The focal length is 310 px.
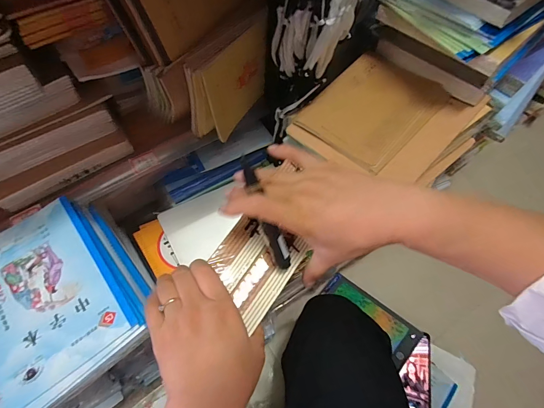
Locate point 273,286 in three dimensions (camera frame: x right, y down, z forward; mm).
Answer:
(0, 87, 324)

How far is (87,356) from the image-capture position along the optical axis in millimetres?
301

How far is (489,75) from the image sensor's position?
16.25 inches

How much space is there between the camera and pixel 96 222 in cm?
39.5

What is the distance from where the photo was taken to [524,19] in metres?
0.390

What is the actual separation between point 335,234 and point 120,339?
24.7cm

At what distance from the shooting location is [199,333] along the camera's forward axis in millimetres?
253

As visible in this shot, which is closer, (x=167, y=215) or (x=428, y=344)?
(x=167, y=215)

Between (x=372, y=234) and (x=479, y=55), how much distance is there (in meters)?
0.292

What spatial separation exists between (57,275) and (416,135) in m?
0.500

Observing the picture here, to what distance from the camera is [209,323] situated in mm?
258

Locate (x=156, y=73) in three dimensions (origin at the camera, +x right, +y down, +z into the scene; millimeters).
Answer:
(-140, -157, 358)

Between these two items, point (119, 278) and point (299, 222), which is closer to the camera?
point (299, 222)

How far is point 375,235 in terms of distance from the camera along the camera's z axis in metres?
0.271

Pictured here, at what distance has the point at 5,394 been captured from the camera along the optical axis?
0.913ft

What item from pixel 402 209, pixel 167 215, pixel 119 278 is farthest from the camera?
pixel 167 215

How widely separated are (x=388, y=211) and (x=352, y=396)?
38.1 centimetres

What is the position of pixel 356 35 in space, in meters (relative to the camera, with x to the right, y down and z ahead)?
(0.162, -0.332, 0.628)

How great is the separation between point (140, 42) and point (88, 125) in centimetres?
13.9

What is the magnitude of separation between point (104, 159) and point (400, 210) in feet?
1.248

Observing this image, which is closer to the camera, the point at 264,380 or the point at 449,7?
the point at 449,7

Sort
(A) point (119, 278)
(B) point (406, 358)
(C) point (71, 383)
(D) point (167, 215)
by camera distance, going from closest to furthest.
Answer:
(C) point (71, 383), (A) point (119, 278), (D) point (167, 215), (B) point (406, 358)

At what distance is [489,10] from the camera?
377 mm
